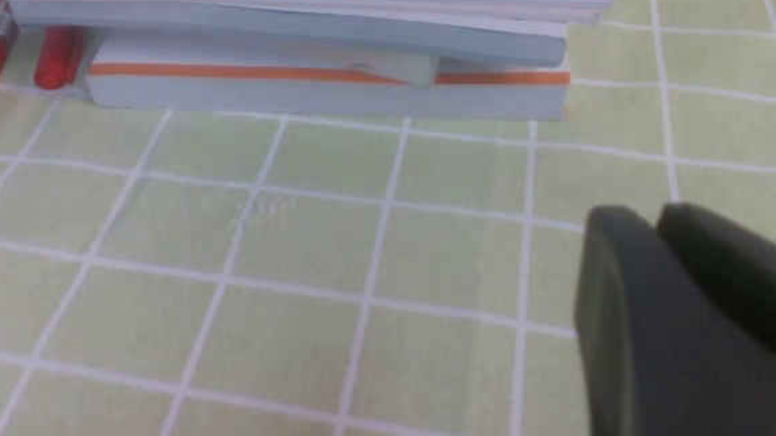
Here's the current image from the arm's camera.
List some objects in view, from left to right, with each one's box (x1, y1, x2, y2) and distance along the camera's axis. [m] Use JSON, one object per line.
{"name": "red pen", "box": [34, 26, 84, 91], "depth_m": 0.345}
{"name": "white paperback book", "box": [85, 30, 570, 121], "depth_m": 0.321}

